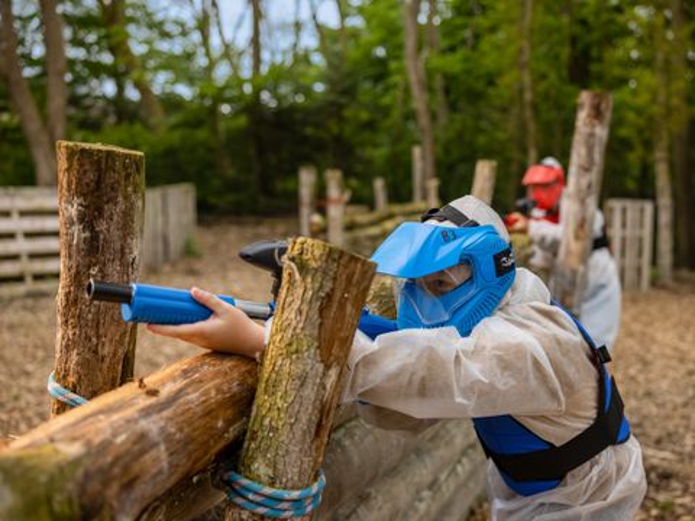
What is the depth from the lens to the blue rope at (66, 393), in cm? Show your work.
Opposite edges: (49, 374), (85, 403)
Physical span parallel to the image plane ≈ 14.9 cm
Span in pixels = √((85 − 49)² + (403 − 374)²) = 46 px
Focal length ≈ 710 px
Depth = focal length × physical span / span in pixels = 710 × 14.9 / 46 = 230.0 cm
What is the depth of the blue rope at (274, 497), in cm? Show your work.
Opposite edges: (226, 493), (322, 495)
Physical span parallel to the image plane ≈ 24.0 cm
Span in pixels = √((322 − 226)² + (495 − 493)²) = 96 px
Depth = focal length × physical span / span in pixels = 710 × 24.0 / 96 = 177.5 cm
